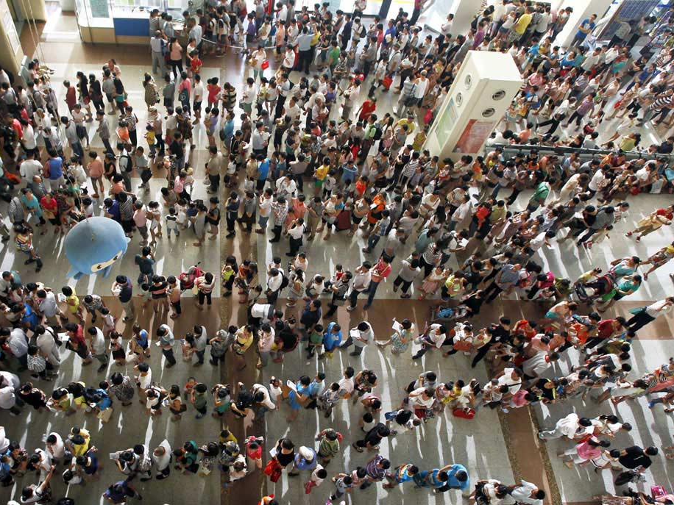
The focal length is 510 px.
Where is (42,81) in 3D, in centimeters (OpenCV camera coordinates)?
(-633, -368, 1099)

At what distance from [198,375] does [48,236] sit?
4202mm

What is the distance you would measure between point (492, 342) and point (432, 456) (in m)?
2.17

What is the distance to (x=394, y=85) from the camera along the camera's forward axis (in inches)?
577

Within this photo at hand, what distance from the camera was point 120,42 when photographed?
14.7m

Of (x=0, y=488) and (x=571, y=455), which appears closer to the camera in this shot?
(x=0, y=488)

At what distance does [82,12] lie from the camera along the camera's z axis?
1402 cm

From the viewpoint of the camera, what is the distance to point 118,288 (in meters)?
8.06

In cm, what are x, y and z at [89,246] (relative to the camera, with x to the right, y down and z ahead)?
(-233, -6, 482)

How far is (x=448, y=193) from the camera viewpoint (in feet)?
38.1

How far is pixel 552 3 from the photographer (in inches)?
727

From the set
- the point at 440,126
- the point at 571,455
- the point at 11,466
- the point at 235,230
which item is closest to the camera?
the point at 11,466

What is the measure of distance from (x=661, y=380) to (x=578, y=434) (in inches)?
80.1

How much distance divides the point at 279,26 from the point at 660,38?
1362 cm

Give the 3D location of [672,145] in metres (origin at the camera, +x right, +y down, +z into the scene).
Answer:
(9.11, -2.89, 13.93)

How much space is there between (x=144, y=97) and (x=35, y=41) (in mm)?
4346

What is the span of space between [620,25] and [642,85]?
3.52 m

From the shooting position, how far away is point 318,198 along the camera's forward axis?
33.1 feet

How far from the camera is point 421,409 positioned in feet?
25.7

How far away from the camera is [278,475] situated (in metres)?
7.05

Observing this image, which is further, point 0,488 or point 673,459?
point 673,459

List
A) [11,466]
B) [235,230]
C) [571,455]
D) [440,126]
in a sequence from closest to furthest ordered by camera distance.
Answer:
[11,466] < [571,455] < [235,230] < [440,126]

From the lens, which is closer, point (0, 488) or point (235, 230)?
point (0, 488)
